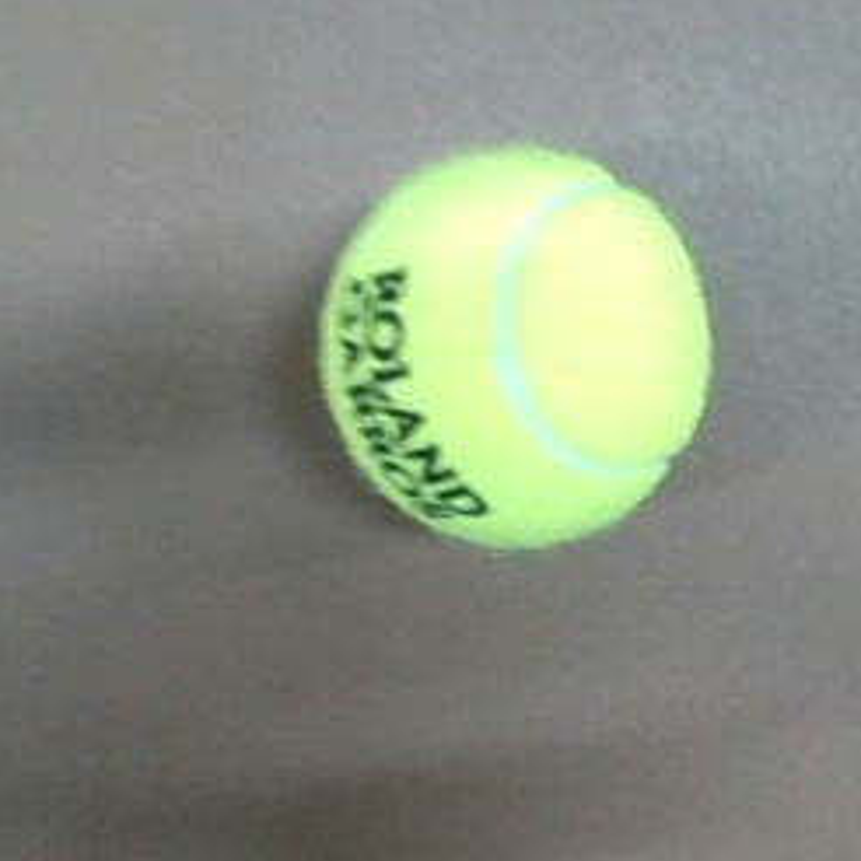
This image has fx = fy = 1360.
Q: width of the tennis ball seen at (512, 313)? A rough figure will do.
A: 6 centimetres
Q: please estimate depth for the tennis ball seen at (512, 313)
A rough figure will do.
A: 21 centimetres
